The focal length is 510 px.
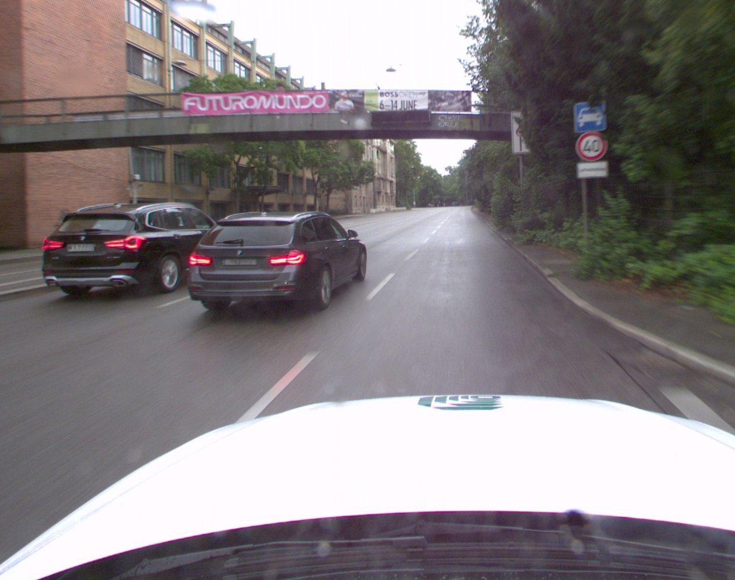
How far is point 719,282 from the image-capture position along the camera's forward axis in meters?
6.43

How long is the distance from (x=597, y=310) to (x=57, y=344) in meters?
6.61

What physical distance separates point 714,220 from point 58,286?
10.1m

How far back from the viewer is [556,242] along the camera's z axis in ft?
44.5

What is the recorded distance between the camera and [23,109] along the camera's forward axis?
26.9m

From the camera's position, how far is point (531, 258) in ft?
40.1

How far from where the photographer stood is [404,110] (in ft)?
67.5

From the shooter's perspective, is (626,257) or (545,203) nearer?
(626,257)

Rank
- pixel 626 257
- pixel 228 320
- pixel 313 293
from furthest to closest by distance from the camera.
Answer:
pixel 626 257
pixel 313 293
pixel 228 320

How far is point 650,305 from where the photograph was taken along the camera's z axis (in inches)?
261

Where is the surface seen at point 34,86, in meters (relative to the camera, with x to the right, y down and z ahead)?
(-16.42, -10.27, 27.37)

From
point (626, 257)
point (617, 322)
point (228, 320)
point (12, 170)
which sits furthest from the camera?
point (12, 170)

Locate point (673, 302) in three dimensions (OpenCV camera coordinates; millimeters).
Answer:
(4348, 215, 6690)

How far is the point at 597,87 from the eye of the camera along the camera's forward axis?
9977 millimetres

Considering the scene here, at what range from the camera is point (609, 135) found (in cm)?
942

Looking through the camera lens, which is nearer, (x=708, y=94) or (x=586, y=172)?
(x=708, y=94)

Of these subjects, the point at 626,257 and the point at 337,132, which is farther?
the point at 337,132

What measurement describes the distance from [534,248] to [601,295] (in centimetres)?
718

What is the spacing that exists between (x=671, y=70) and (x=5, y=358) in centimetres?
922

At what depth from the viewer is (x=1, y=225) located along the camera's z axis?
27966 mm

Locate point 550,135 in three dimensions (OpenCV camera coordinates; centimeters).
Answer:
(428, -348, 1084)

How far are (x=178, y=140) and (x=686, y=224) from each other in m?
21.4

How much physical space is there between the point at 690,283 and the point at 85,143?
79.3ft
